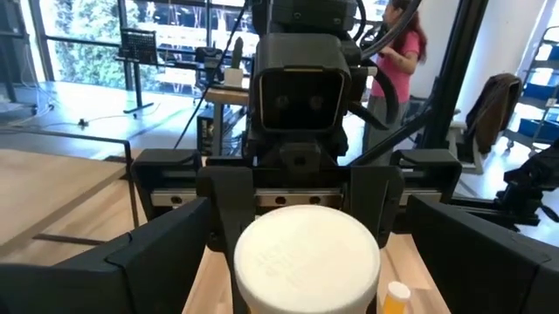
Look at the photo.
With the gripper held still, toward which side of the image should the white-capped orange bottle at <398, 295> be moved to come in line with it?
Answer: Left
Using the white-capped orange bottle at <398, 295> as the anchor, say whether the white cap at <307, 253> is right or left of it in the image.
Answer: Left
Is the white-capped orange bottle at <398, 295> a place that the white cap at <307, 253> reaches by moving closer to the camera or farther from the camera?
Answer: Farther
